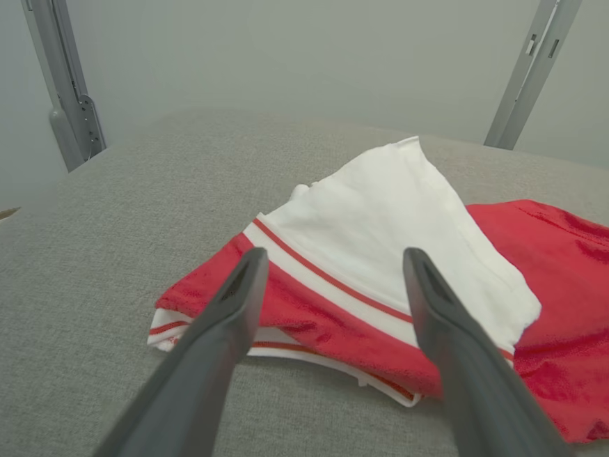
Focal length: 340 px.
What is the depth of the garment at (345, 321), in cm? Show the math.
Actual size ≈ 13.7 cm
Endpoints: (263, 214), (409, 405)
Size in pixels = √((409 − 263)² + (405 − 214)²) = 240 px
Depth = focal length × actual size / size in pixels = 340 × 13.7 / 240 = 19.4 cm
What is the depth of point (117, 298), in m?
0.21
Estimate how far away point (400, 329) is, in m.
0.17
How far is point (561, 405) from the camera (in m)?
0.18
